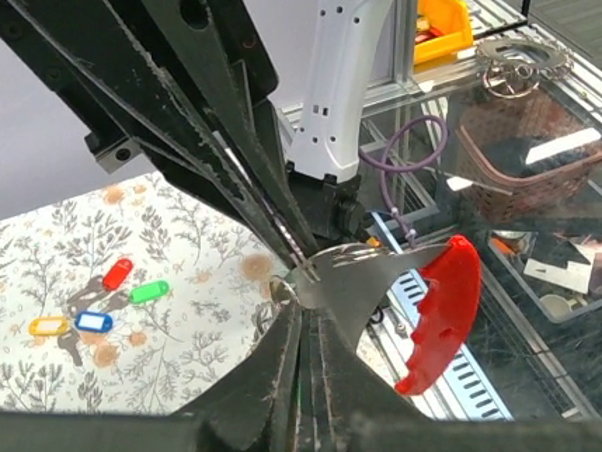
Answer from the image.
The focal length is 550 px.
What's the front-to-back distance from point (x=97, y=444) to point (x=143, y=316), relative to the camera? Report lengths in cm. A rough figure will do. Tell me briefly.
About 62 centimeters.
What's the z-distance of point (x=345, y=136) from the camera? Report lengths in cm. A rough figure will do. Tell me briefly.
That's 54 centimeters.
Under 30 centimeters from the camera, point (x=521, y=326)?
No.
